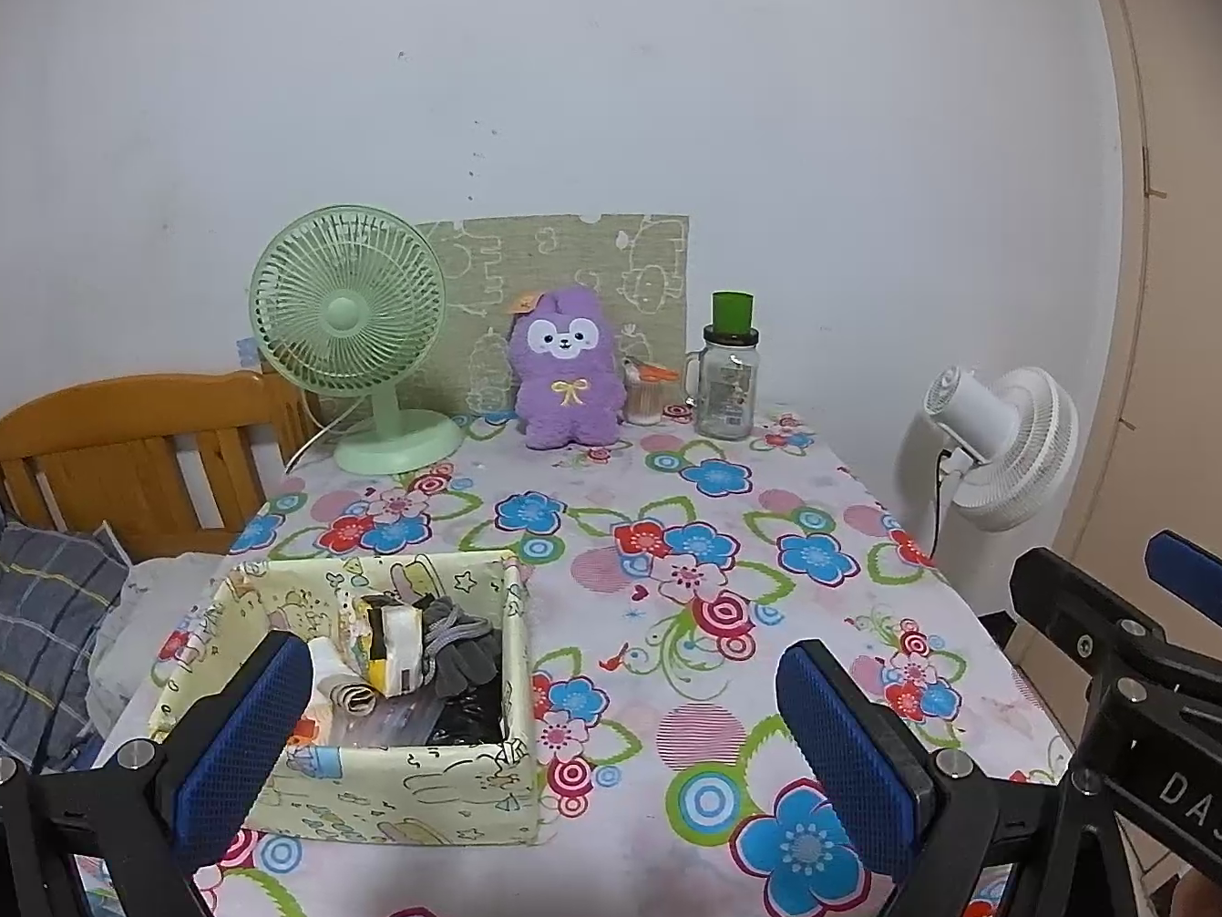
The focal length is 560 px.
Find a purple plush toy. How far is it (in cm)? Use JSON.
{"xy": [562, 346], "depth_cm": 70.3}
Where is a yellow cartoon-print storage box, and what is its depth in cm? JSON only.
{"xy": [354, 795], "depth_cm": 22.6}
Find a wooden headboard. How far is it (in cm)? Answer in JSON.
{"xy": [102, 441], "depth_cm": 79.8}
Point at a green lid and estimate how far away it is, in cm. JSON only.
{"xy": [729, 305], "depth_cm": 64.5}
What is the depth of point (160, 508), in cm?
86.9
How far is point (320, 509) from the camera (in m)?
0.610
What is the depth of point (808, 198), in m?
0.700
